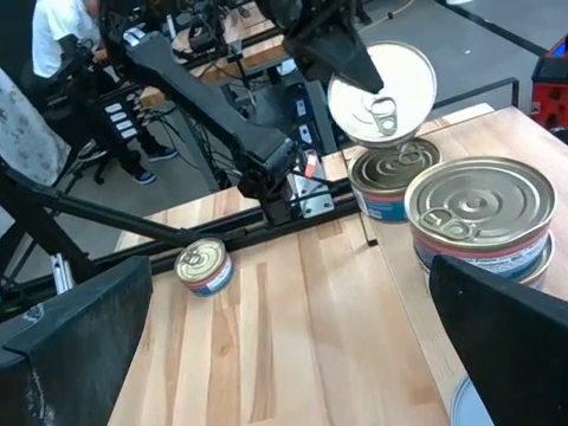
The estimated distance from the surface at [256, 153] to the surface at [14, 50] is 384.3 centimeters.
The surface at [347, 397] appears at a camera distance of 41.1 centimeters.
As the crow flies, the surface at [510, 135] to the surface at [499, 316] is 39.3 centimeters.
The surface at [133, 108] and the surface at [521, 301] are 186.3 centimeters apart.
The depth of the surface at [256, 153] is 53.7 centimeters.
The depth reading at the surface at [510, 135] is 41.2 centimeters.
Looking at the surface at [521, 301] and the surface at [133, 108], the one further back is the surface at [133, 108].
